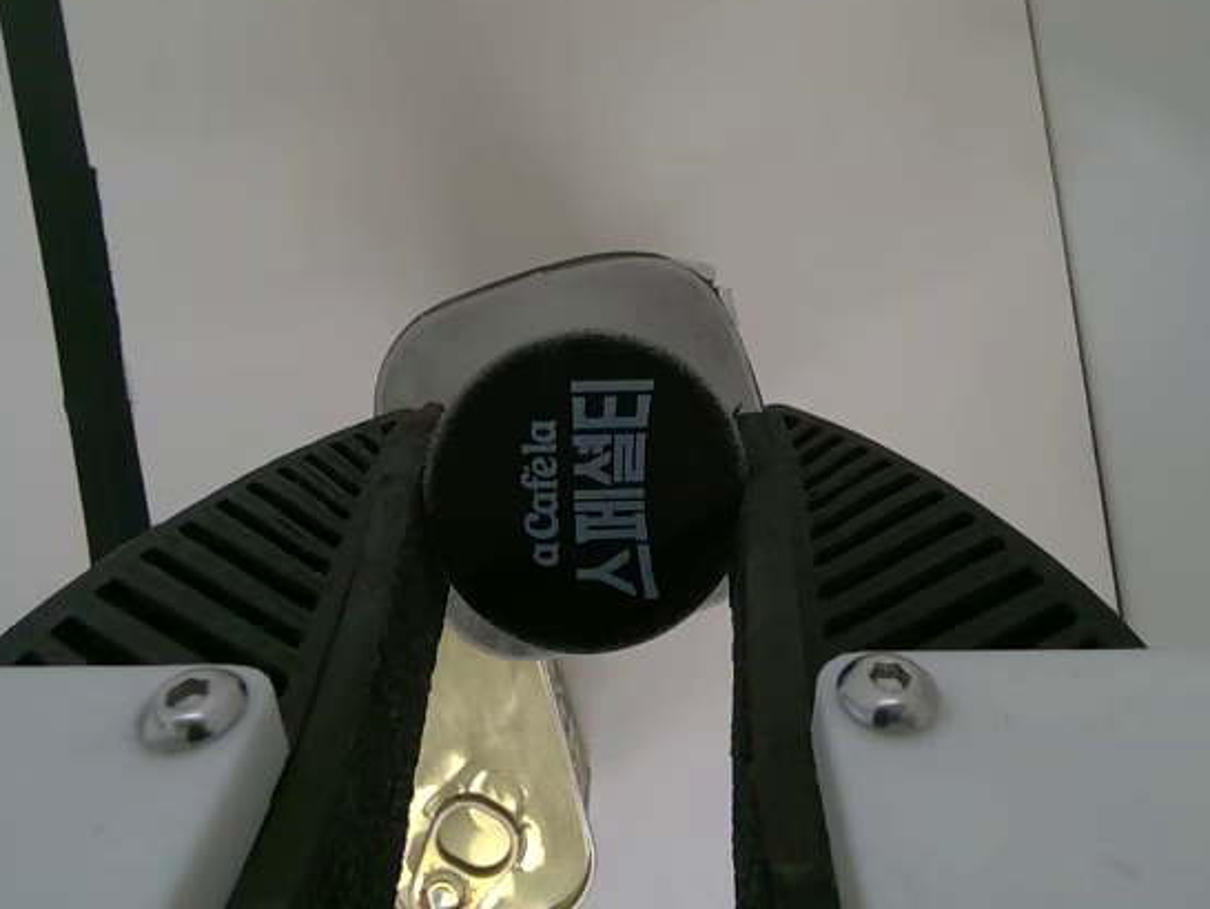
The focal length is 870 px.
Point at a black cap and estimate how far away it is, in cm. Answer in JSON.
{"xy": [588, 460], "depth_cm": 9.7}
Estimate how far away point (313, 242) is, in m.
0.261
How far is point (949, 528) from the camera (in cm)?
9.0
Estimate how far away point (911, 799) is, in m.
0.056
